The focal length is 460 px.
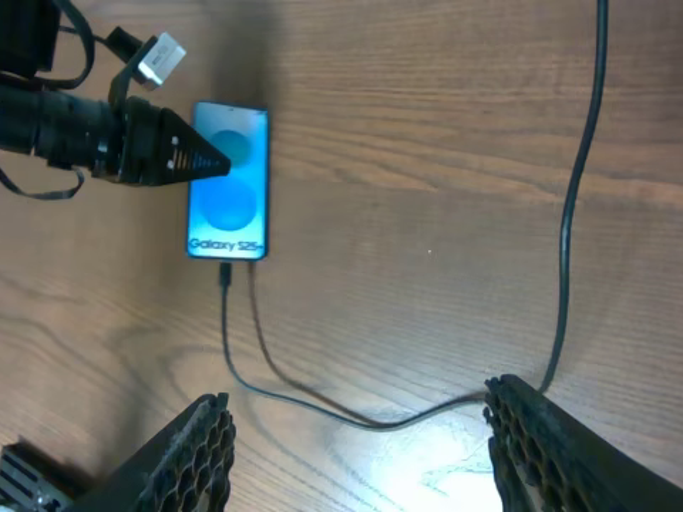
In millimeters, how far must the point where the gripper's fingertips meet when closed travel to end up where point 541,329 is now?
277

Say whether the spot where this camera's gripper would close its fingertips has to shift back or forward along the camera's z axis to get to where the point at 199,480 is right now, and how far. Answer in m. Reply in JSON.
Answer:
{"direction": "back", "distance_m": 0.018}

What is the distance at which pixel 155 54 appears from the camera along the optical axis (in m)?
0.380

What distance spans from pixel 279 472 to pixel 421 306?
201 millimetres

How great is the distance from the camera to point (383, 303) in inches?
15.42

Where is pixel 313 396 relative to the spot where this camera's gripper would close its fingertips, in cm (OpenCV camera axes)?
(-2.5, 9.0, 31.6)

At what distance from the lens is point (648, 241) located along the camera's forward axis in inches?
12.09

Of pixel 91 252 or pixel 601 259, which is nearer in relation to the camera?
pixel 601 259

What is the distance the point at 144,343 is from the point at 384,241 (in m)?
0.310

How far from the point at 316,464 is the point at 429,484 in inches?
3.96

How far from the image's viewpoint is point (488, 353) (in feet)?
1.134

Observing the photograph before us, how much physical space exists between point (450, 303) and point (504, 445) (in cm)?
28.5

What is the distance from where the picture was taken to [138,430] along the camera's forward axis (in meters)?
0.509

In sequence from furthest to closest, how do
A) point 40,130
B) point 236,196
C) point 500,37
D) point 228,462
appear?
point 236,196
point 500,37
point 40,130
point 228,462

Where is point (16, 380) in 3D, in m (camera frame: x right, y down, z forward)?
(-0.449, 0.172, 0.634)

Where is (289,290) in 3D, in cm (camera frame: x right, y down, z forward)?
(-4.9, 3.3, 43.9)

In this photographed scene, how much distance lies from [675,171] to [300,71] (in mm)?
338

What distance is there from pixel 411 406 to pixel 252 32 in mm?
425

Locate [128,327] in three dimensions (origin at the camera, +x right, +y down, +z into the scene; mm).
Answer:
(-249, 84, 539)

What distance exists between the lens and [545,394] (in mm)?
324

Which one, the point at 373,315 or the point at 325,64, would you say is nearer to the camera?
the point at 373,315

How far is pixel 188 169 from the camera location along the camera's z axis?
0.410 m

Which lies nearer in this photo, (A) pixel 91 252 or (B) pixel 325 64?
(B) pixel 325 64

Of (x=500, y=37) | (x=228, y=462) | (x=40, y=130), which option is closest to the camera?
(x=228, y=462)

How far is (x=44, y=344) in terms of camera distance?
61.3 cm

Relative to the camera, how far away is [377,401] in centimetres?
38.2

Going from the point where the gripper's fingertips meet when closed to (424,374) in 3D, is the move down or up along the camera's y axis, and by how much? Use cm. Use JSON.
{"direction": "down", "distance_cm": 6.0}
